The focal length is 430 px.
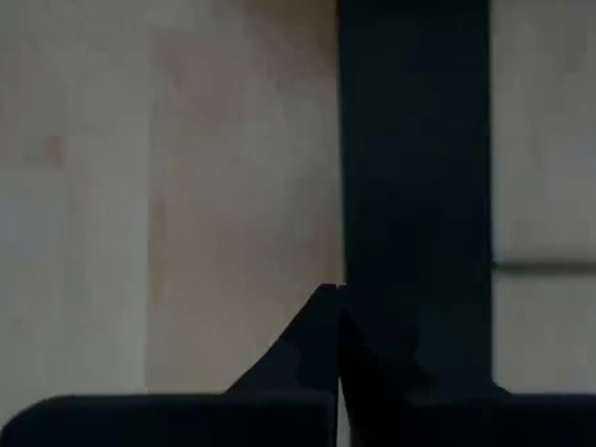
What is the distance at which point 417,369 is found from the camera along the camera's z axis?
0.205 feet

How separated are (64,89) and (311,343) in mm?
200

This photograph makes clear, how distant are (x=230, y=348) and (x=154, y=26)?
0.529ft

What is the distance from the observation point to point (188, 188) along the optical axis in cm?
20.8

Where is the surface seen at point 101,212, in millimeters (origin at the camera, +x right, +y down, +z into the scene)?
(-98, -6, 211)

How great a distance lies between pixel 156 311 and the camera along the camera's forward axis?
212mm

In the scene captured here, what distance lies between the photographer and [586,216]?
0.652 feet

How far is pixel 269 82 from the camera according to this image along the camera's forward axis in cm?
20.3

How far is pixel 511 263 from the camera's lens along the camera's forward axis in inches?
7.93

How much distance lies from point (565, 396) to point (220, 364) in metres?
0.195

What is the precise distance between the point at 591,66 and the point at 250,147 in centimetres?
16.3

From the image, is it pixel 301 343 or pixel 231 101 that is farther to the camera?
pixel 231 101

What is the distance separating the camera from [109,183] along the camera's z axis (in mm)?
210

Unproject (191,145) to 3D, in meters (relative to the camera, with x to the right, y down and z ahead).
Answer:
(-0.052, -0.038, 0.207)

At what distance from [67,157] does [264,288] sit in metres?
0.118

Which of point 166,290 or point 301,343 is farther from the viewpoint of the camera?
point 166,290

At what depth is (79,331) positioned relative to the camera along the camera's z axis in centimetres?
21.5

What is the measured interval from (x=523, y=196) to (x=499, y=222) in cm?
1.6

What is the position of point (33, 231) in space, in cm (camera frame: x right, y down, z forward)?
(-13.4, 0.4, 21.3)

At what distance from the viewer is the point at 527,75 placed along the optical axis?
0.645ft
